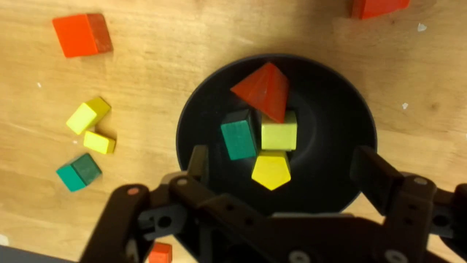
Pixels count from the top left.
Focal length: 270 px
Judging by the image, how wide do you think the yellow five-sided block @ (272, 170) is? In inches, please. 1.4 inches
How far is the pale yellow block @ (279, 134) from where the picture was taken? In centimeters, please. 25.8 centimeters
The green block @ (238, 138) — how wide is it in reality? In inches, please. 1.2 inches
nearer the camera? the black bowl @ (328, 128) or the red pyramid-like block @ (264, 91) the red pyramid-like block
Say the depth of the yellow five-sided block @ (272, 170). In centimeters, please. 26.2 centimeters
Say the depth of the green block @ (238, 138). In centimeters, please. 25.7 centimeters
